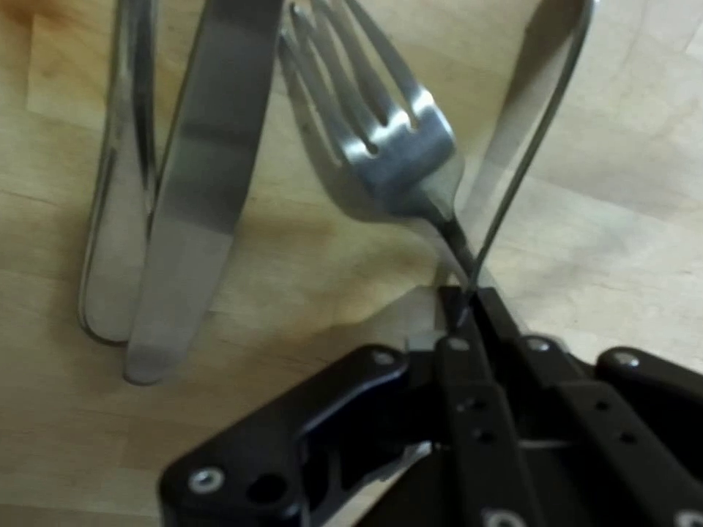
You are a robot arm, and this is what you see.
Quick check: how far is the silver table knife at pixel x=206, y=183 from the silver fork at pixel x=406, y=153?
54 mm
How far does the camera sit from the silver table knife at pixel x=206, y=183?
Close to 144 mm.
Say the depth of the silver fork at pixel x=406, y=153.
Somewhere near 144 mm.
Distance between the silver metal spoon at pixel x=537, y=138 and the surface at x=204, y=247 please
approx 101 mm
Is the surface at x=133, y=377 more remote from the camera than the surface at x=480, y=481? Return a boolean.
True
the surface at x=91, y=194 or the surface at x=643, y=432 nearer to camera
That's the surface at x=643, y=432.
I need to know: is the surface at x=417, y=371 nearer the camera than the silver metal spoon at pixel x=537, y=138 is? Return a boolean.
True
